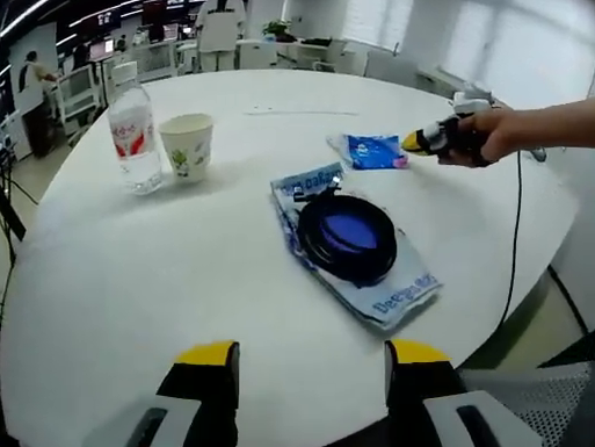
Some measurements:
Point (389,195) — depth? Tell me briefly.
Close to 34.7cm.
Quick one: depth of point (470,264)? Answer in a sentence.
It's about 26.7cm away.
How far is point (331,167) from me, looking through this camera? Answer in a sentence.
It's roughly 32.5cm from the lens.
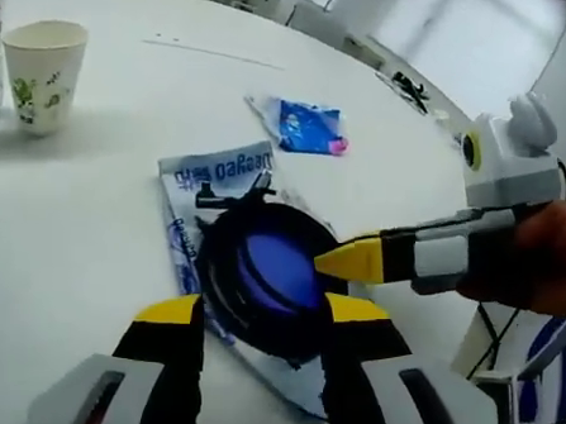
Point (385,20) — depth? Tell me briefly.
Close to 213.3cm.
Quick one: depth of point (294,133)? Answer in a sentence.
It's about 32.6cm away.
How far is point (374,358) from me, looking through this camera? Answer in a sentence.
It's roughly 6.5cm from the lens.
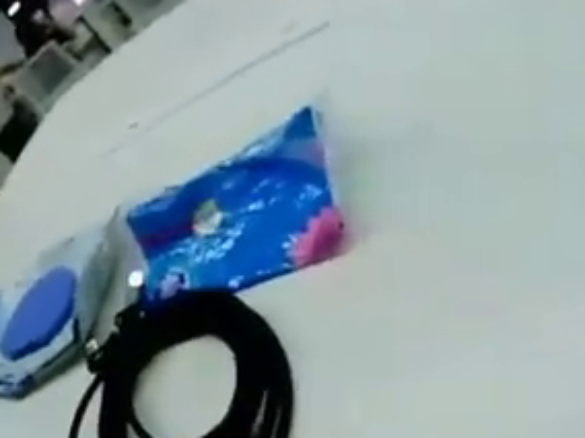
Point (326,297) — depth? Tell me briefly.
Close to 18.4cm.
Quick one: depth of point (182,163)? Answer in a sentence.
It's about 33.5cm away.
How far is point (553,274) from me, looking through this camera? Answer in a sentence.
It's roughly 13.6cm from the lens.
